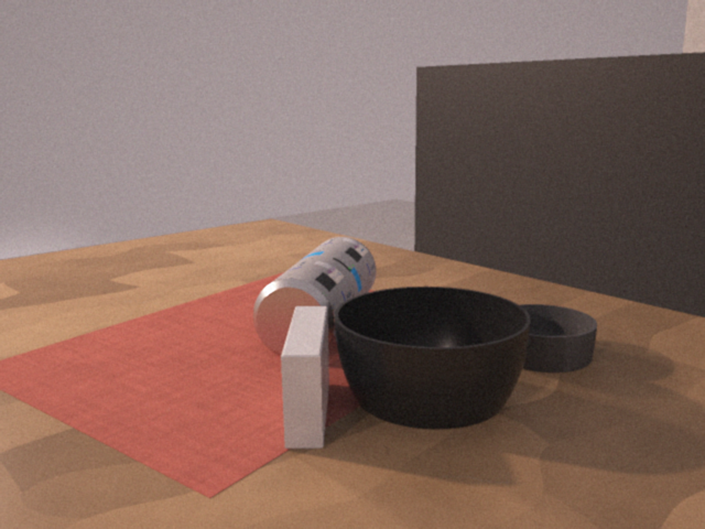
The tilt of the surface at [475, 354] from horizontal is 89°.
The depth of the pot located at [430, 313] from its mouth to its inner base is 4.5 cm.
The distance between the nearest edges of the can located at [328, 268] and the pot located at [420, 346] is 1.8 cm.
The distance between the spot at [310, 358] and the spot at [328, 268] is 14.4 cm.
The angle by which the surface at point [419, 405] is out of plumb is 17°.
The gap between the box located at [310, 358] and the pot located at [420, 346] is 0.4 cm.
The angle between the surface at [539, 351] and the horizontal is 87°.
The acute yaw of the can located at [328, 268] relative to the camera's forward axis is 14°.
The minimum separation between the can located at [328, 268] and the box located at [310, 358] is 2.6 cm.
